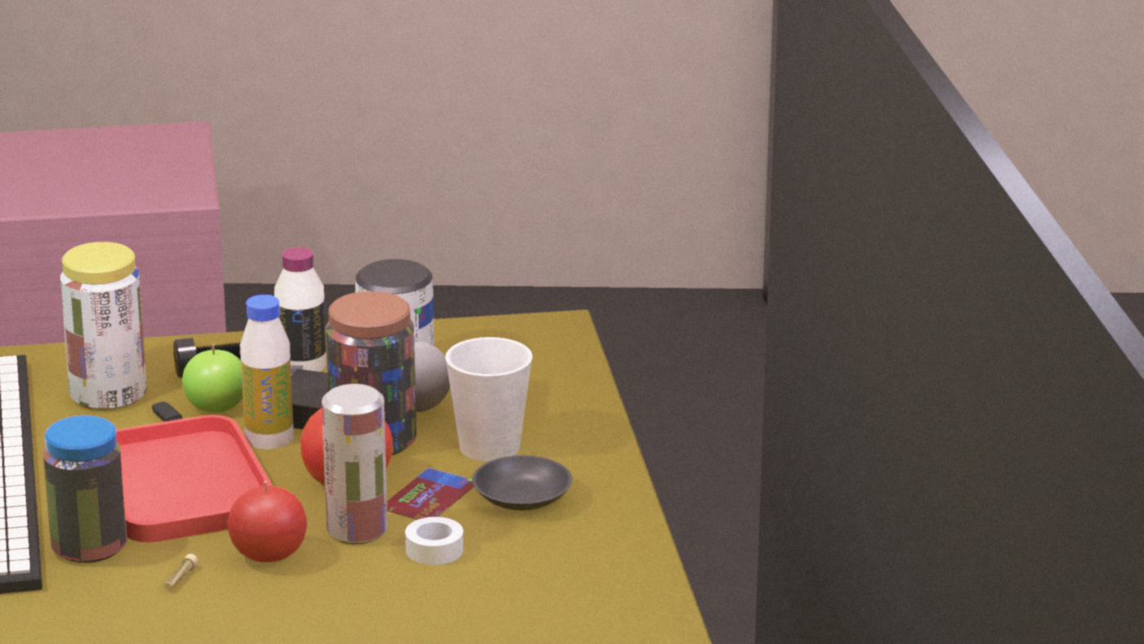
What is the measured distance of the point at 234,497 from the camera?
261.6 cm

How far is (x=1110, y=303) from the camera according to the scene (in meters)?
1.974

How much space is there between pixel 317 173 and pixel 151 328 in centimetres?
104.5

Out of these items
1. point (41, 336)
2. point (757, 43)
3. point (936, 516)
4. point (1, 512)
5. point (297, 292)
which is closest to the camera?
point (936, 516)

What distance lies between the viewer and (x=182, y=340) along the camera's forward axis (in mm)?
2824

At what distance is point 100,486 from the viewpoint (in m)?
2.483

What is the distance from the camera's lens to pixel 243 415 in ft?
8.893

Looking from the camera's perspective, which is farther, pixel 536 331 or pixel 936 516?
pixel 536 331

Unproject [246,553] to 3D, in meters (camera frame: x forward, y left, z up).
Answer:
(2.499, 0.279, -0.198)

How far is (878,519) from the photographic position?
8.530 feet

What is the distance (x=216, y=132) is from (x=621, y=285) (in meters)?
0.767

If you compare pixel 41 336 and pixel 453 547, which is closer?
pixel 453 547

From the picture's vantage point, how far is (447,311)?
5.126 meters

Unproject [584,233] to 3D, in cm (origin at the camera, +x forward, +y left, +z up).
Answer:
(517.6, -2.2, 15.7)

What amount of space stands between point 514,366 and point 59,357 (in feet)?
1.589

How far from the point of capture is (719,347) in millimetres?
5001

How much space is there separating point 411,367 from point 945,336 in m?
0.557
